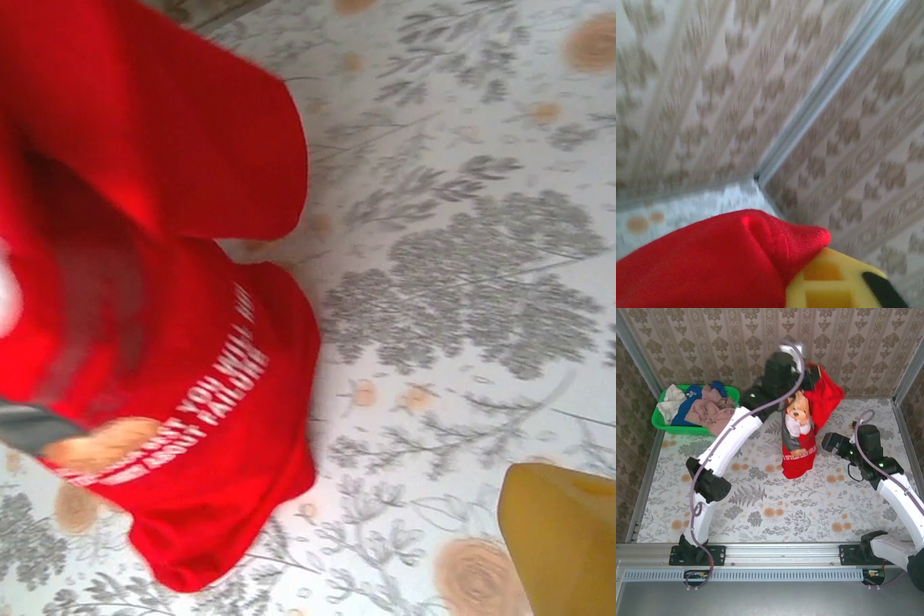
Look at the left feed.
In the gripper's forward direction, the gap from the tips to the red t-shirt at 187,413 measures 11.9 centimeters.
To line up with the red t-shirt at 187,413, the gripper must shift left.
